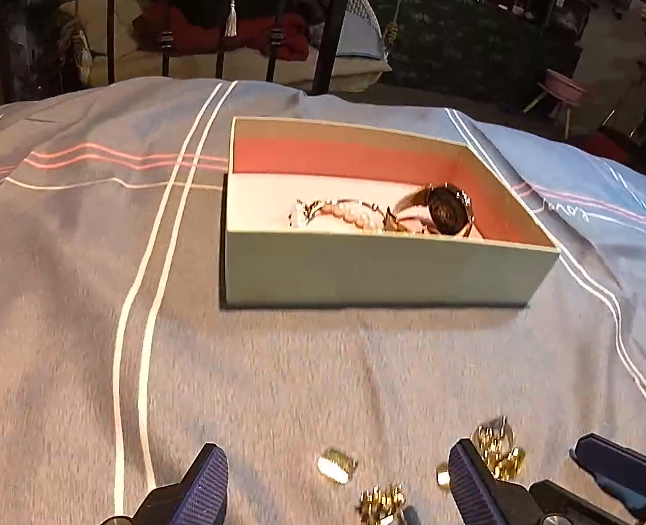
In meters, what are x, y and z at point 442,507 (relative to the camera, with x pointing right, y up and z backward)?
(0.048, -0.096, -0.135)

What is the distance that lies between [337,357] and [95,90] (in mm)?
440

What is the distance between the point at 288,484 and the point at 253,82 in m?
0.45

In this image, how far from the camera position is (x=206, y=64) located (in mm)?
1140

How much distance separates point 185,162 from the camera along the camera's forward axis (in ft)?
1.02

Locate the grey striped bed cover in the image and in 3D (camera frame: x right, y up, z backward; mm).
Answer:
[10, 326], at (-162, -24, -163)

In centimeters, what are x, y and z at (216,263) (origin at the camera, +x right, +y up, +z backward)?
(-6.1, 0.1, -22.9)

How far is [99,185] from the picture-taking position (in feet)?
0.88

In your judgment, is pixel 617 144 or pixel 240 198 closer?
pixel 240 198

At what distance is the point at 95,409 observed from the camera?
0.14 meters

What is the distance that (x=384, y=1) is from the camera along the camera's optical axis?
197.0 centimetres

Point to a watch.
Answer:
(448, 209)

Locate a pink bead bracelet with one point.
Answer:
(341, 214)

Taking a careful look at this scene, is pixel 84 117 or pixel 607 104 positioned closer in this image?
pixel 84 117

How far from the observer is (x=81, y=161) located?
0.28 m

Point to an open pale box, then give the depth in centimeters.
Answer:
(380, 273), 20.9 centimeters

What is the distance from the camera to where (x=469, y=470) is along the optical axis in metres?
0.09

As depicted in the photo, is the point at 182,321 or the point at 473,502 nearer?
the point at 473,502

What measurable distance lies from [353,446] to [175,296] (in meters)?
0.12

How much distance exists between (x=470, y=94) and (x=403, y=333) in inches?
109.54

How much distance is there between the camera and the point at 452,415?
6.74 inches

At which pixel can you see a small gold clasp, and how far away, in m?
[337, 466], 0.144 m

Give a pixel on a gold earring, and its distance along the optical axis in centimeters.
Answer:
(382, 508), 13.2 centimeters
